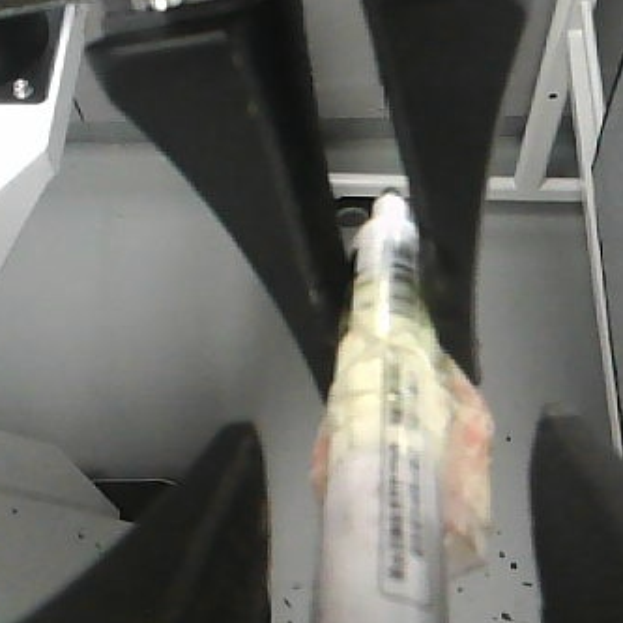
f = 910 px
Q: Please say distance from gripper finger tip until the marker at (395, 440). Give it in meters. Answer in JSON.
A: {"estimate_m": 0.013}
